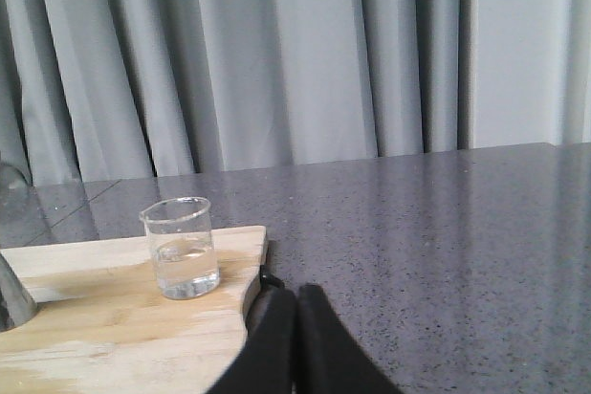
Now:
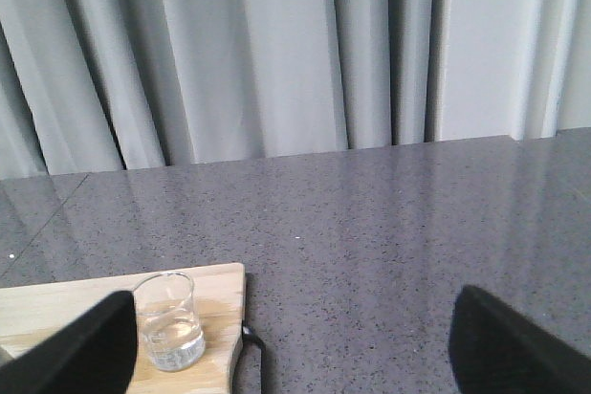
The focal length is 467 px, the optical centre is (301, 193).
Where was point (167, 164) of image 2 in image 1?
[197, 171]
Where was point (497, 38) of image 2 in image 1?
[528, 41]
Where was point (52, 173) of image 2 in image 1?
[85, 180]
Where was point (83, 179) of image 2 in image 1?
[114, 183]
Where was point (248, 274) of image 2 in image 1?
[270, 240]
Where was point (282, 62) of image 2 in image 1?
[312, 68]
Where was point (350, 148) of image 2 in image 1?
[380, 156]
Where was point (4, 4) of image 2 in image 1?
[56, 13]
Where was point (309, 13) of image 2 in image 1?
[338, 19]
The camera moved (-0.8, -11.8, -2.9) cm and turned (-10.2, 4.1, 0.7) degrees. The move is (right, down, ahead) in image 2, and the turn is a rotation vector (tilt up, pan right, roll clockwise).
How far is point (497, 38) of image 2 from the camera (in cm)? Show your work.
Same point in image 1: (528, 41)
Lens distortion: small
Corrected for the turn = (528, 41) rotated by (10.2, -4.1, -0.7) degrees = (501, -54)
Parallax in y = -54 - 38 = -92 px
Pixels from centre = -54 - 193 = -247 px
Depth = (focal length * move down - pixels from centre * move ahead) / parallax = (467 * (-11.8) - (-247) * (-2.9)) / (-92) = (-5510.6 - 716.3) / (-92) = -6226.9 / (-92) = 67.7 cm
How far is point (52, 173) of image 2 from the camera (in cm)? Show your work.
Same point in image 1: (85, 180)
Lens distortion: small
Corrected for the turn = (85, 180) rotated by (10.2, -4.1, -0.7) degrees = (37, 96)
Parallax in y = 96 - 173 = -77 px
Pixels from centre = 96 - 193 = -97 px
Depth = (focal length * move down - pixels from centre * move ahead) / parallax = (467 * (-11.8) - (-97) * (-2.9)) / (-77) = (-5510.6 - 281.3) / (-77) = -5791.9 / (-77) = 75.2 cm
